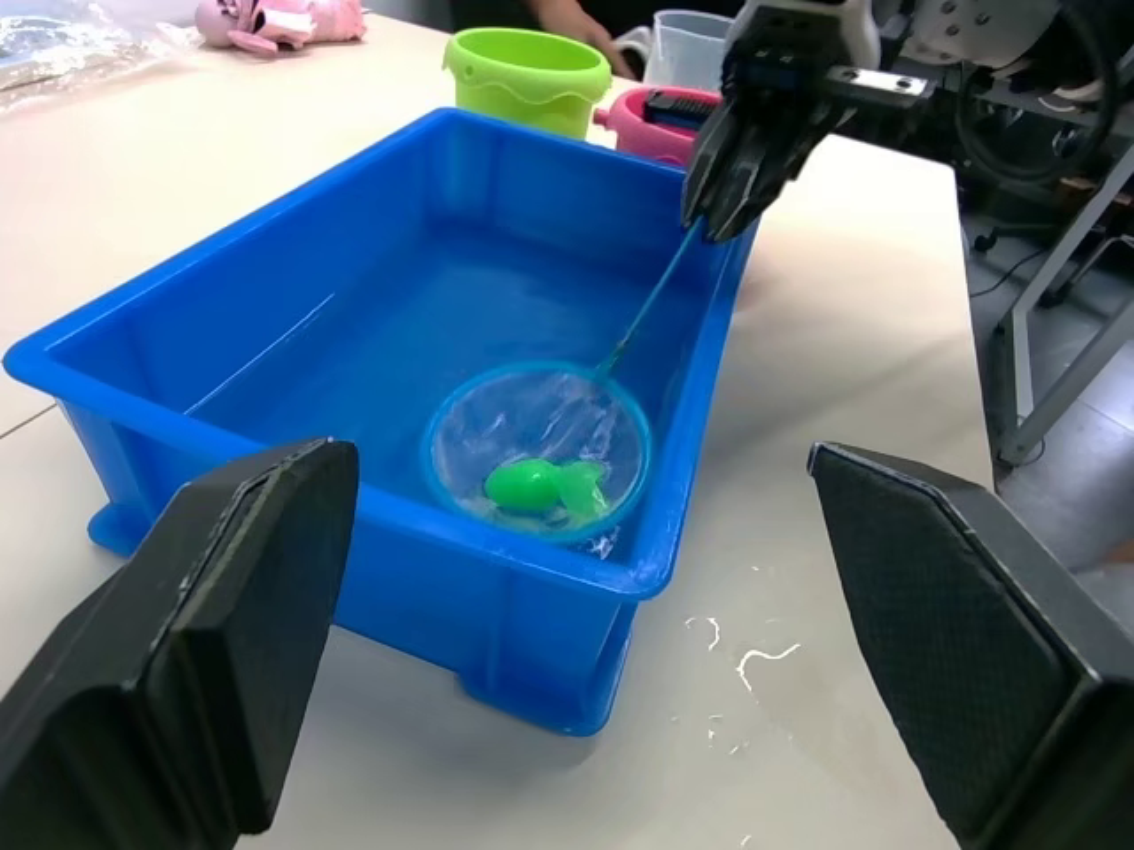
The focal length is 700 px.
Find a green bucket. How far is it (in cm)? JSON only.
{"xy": [528, 78], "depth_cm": 41.7}
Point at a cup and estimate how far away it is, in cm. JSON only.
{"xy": [663, 48], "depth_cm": 54.5}
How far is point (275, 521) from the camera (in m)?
0.067
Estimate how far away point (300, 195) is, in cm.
26.7
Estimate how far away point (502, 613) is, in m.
0.173
